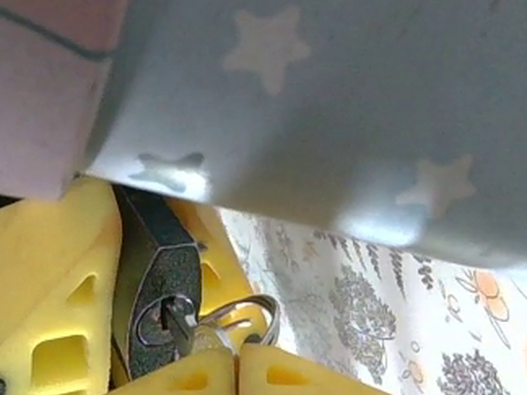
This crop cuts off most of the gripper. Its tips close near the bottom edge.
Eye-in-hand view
Question: For alignment with the padlock at pixel x=150, y=277, how much vertical motion in the tool frame does the gripper need?
Answer: Offset is 0.6 centimetres up.

Question: Compared with the jaws, is the padlock at pixel x=150, y=277 on the left or the right?
Answer: Should be left.

Question: Measured only along the gripper's pointing direction, how far away from the fingertips is the key at pixel x=191, y=321?
Answer: About 2.1 centimetres along the axis.

Question: How far is the padlock at pixel x=150, y=277 beyond where the jaws currently end, along the gripper axis?
Answer: 1.7 centimetres from the fingertips.

Question: Is the key at pixel x=191, y=321 left or right of the gripper, and by how much?
Answer: It's 0.8 centimetres to the left.

